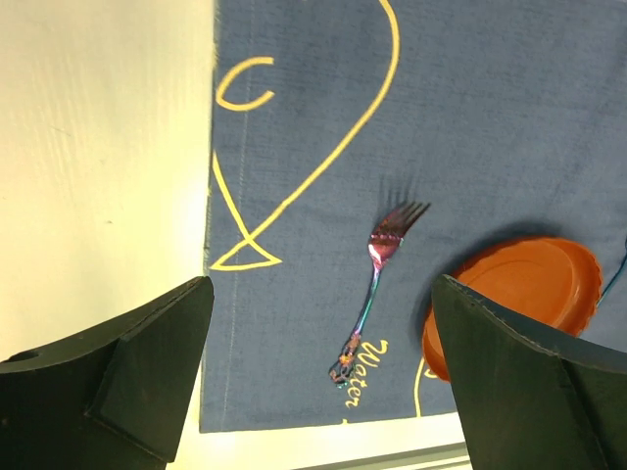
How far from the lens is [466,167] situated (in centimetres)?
27.9

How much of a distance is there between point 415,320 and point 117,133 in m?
0.274

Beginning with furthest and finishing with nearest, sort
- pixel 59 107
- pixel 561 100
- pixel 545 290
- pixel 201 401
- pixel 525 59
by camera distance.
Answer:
1. pixel 545 290
2. pixel 201 401
3. pixel 561 100
4. pixel 525 59
5. pixel 59 107

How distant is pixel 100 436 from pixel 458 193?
27.0cm

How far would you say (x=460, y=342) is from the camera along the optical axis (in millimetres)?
118

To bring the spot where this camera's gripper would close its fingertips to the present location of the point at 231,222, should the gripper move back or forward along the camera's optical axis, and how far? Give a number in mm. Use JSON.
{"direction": "forward", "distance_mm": 110}

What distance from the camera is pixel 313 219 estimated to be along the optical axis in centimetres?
27.3

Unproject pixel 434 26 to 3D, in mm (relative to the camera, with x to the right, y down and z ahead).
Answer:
(70, -125, 227)

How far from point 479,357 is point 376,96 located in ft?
0.598

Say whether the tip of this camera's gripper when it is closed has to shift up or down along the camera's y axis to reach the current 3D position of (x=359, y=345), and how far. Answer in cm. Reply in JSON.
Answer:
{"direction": "down", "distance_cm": 7.9}

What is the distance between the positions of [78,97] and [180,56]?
0.060m

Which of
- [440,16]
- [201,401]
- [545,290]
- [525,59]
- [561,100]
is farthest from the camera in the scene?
[545,290]

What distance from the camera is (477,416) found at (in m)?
0.106

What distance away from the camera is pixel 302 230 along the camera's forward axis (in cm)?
27.4

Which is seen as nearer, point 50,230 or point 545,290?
point 50,230

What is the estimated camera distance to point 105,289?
10.38 inches

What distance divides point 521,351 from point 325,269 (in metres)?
0.217

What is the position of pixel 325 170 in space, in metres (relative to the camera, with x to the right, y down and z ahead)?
(0.005, -0.043, 0.257)

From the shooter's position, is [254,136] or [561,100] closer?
[254,136]

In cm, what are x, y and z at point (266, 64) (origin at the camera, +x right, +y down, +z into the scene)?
(-2.9, -9.8, 21.7)

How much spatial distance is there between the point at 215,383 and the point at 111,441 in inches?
10.47

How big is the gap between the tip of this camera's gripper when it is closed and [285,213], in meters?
0.124

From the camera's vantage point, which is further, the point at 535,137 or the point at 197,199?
the point at 535,137

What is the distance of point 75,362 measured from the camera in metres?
0.069

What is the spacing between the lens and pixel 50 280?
25.2 cm

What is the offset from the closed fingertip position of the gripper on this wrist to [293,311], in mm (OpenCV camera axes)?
(-21, 42, 159)

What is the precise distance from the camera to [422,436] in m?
0.441
